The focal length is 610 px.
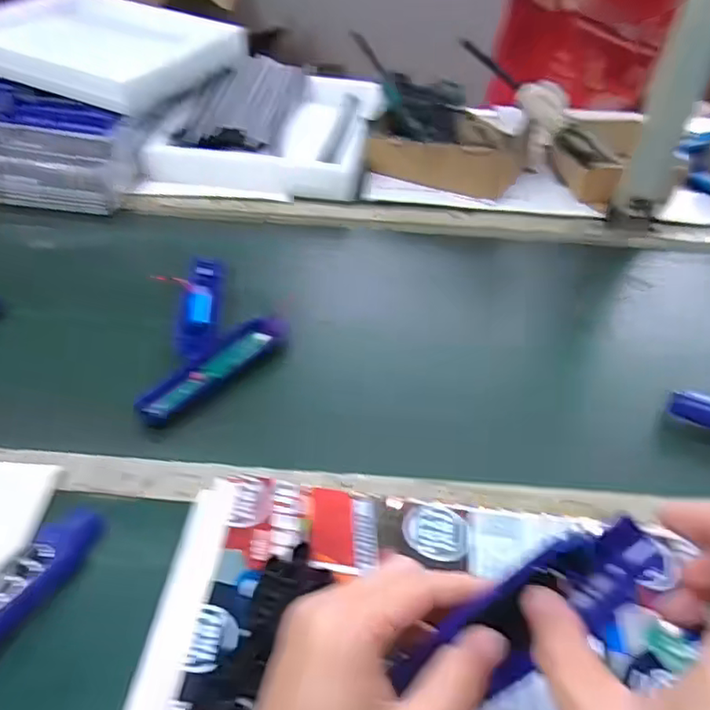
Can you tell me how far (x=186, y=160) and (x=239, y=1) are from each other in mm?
1504

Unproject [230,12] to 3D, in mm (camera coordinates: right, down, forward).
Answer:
(-408, -1121, 1987)

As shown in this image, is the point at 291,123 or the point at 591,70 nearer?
the point at 291,123

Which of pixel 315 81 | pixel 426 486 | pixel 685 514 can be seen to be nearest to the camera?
pixel 685 514

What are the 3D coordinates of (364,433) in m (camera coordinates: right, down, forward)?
(0.014, 0.127, 0.974)

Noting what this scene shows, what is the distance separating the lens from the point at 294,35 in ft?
6.856

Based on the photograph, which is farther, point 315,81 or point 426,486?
point 315,81

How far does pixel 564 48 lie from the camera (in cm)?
111.3

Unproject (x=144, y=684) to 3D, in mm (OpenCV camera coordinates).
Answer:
(-124, 193, 356)

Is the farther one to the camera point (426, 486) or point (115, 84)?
point (115, 84)

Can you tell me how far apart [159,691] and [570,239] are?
28.22 inches

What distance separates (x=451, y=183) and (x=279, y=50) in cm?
154.1

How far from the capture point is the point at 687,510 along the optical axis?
22.7 centimetres

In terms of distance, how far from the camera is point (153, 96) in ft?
2.832

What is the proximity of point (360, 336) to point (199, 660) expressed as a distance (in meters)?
0.611

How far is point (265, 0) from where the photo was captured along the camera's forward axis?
2035 mm

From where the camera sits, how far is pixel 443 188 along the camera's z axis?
841 millimetres

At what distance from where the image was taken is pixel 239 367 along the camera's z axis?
0.570 m

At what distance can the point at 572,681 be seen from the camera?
0.716 feet

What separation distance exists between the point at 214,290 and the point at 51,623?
0.371 metres

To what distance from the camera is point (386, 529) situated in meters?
0.437

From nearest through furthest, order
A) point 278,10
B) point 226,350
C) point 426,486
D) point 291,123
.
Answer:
point 426,486 < point 226,350 < point 291,123 < point 278,10

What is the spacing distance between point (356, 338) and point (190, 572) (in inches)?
22.17
